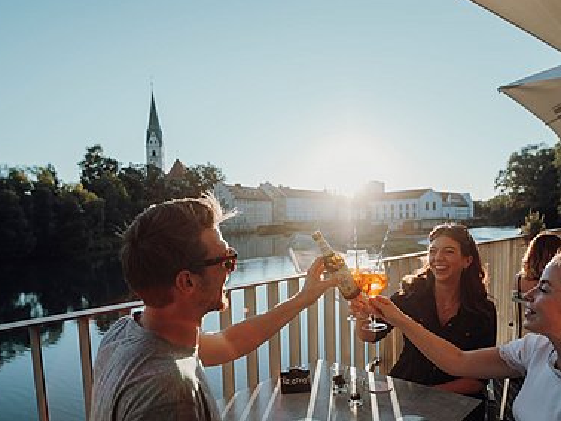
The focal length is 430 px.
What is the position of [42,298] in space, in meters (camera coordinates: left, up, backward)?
(17.21, -6.45, -31.14)

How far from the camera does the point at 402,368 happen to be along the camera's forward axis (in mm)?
2601

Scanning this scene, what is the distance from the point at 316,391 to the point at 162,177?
42.5 metres

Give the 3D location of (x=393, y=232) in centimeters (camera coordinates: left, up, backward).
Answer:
(-79, -17, -302)

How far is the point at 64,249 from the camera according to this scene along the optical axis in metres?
37.3

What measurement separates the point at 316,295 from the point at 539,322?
1.05m

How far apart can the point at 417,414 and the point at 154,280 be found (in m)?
1.23

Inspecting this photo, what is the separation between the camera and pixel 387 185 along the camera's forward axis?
5.13m

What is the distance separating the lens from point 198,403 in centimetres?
98

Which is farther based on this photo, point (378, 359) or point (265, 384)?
point (378, 359)

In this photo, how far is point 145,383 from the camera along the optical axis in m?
0.93

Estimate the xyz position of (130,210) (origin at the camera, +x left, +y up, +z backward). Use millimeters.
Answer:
(12013, -151, -35094)

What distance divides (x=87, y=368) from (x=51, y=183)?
44.6 metres

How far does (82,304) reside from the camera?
2816 cm

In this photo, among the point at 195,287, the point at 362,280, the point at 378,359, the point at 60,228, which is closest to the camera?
the point at 195,287

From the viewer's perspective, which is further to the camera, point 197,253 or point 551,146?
point 551,146

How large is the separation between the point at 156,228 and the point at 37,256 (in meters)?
41.0

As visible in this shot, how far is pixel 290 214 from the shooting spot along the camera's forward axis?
116ft

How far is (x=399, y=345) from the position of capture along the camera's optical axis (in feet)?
11.6

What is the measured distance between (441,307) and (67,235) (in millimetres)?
39975

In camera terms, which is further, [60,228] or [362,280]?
[60,228]

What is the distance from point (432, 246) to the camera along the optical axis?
8.91 feet

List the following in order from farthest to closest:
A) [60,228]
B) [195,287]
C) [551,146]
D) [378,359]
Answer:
[551,146]
[60,228]
[378,359]
[195,287]
